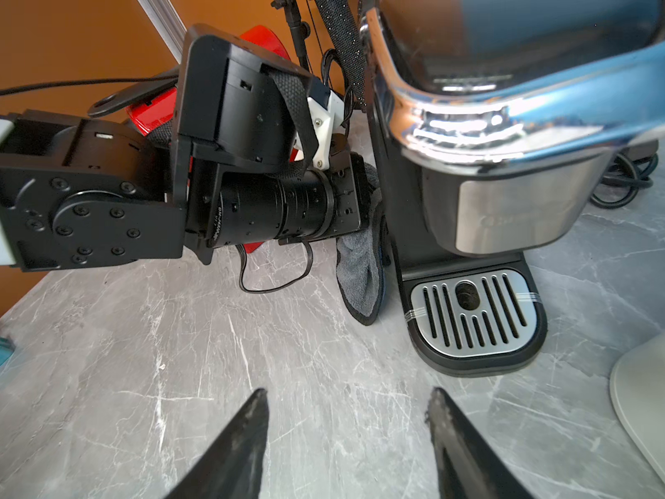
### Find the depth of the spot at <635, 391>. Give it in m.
I'd estimate 0.183m.

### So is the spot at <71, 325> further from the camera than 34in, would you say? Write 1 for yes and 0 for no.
0

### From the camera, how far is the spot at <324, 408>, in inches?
The camera is 10.4in from the spot at <324, 408>.

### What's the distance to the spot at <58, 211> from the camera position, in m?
Looks like 0.144m.

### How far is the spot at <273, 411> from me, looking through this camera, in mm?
That's 279mm.

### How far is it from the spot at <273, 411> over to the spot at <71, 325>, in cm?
Best guess: 38.5cm.

